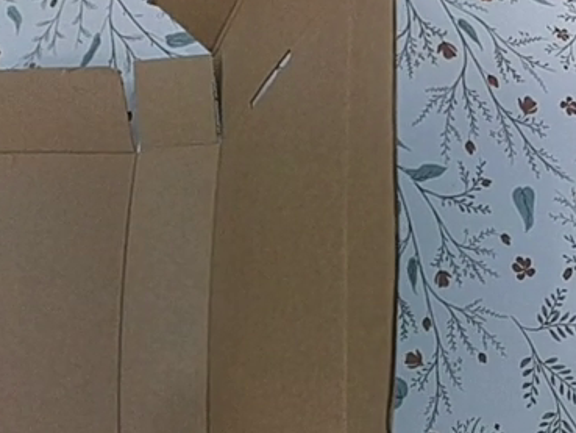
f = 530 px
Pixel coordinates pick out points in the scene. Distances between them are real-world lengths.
The distance of pixel (x=459, y=74) from pixel (x=447, y=11) is about 58 mm.
Relative to the camera, pixel (x=459, y=74) sits at a depth of 373 mm.
The camera depth at pixel (x=22, y=308) is 304 mm.
